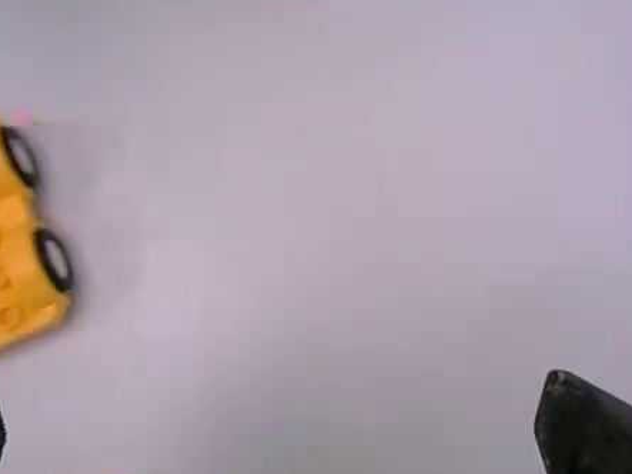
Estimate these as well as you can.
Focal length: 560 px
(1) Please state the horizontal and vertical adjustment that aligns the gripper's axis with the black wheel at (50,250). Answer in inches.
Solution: Go 3.4 in left and 1.7 in down.
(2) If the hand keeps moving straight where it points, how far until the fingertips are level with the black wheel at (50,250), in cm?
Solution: Something like 12.2 cm.
